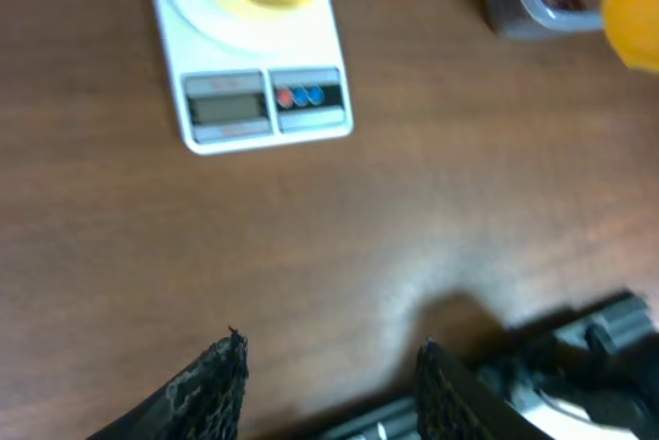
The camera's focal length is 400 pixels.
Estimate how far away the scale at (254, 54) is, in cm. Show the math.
Real size ~ 15.2 cm
Opposite edges: (171, 79), (340, 55)
Size in the image = sqrt((340 - 171)**2 + (79 - 55)**2) = 171 px
Distance = focal length * real size / size in the image = 400 * 15.2 / 171 = 35.6 cm
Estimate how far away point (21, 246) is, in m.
0.289
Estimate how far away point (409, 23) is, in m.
0.433
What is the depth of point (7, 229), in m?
0.287
